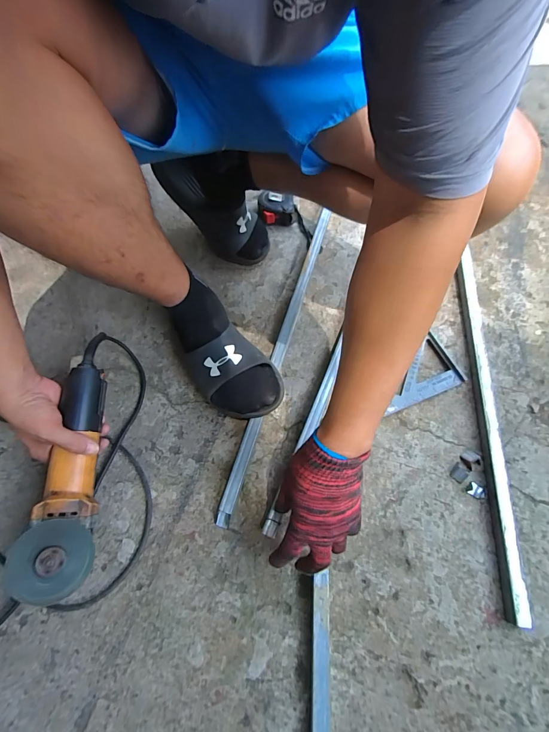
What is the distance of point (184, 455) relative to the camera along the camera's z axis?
51.3 centimetres

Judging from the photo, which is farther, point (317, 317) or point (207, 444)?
point (317, 317)

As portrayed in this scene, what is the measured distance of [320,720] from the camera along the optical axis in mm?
362

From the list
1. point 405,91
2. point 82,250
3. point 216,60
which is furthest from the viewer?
point 216,60

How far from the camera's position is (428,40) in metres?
0.18

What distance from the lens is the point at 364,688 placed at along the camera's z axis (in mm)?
390

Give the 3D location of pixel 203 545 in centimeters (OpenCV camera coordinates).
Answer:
(-9.7, 24.4, 45.8)

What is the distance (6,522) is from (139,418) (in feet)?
0.71

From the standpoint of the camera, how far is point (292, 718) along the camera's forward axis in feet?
1.24

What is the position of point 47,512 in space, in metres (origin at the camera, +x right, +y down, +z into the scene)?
(-0.269, 0.173, 0.398)

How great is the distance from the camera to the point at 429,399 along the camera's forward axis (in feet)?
1.80

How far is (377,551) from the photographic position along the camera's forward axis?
17.96 inches

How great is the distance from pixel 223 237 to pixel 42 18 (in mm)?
486

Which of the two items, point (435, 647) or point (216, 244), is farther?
point (216, 244)

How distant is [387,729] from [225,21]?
66.5 centimetres

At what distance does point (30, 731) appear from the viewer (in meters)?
0.37

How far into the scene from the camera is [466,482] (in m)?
0.49

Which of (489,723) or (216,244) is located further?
(216,244)

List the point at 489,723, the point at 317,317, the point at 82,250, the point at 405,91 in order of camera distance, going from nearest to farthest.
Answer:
the point at 405,91
the point at 82,250
the point at 489,723
the point at 317,317

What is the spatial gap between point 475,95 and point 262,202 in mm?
560

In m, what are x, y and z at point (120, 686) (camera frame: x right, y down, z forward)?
(-0.180, 0.374, 0.391)

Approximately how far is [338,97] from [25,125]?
1.027 ft

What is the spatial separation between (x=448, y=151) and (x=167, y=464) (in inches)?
19.35
